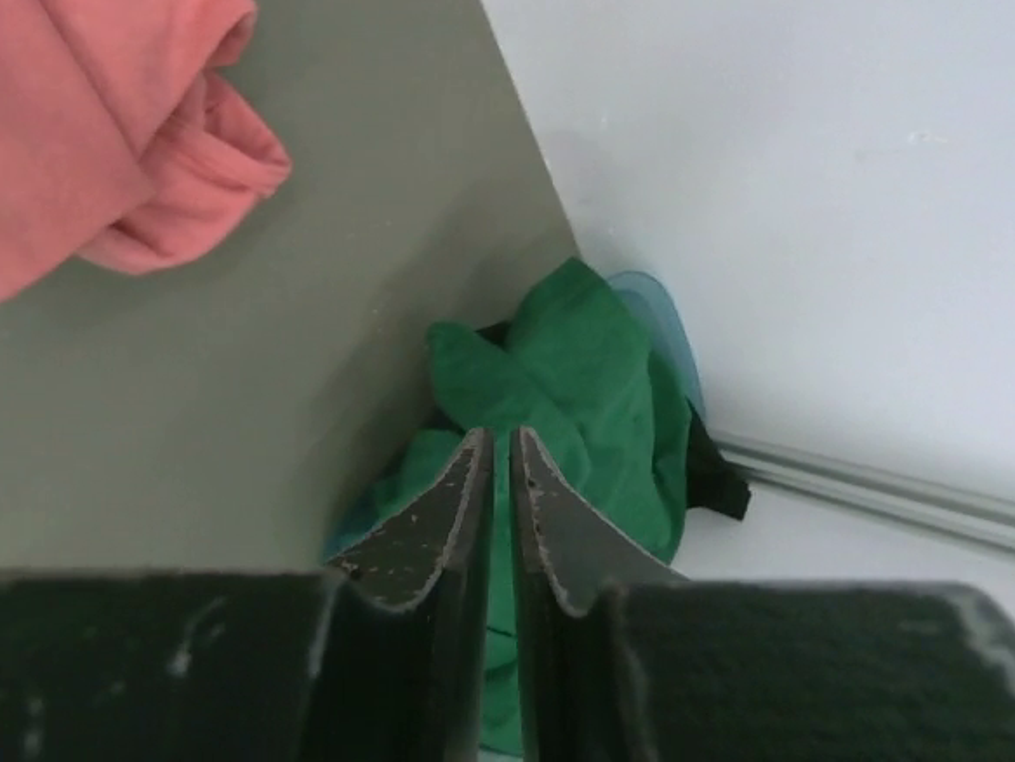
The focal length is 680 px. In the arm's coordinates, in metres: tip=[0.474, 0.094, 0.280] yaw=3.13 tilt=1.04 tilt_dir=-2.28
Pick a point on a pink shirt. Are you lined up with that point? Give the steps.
Pink shirt: at (66, 119)
Spot straight below the gripper: (101, 332)
Offset right in the image ≈ -0.026 m
Offset up in the image ≈ 0.086 m
Image right, in the arm's axes = (cos(yaw), sin(yaw)) = (cos(3.13), sin(3.13)) = (-1.000, 0.012)
Image up, in the arm's axes = (-sin(yaw), cos(yaw)) = (-0.012, -1.000)
Move = offset right × image right + offset up × image up = -0.026 × (-1.000, 0.012) + 0.086 × (-0.012, -1.000) = (0.025, -0.086) m
New position = tip + move = (0.474, 0.094) + (0.025, -0.086) = (0.499, 0.008) m
Distance to move = √(0.025² + (-0.086)²) = 0.090 m
Lined up (within 0.02 m)? 0.090 ≥ 0.02, so no
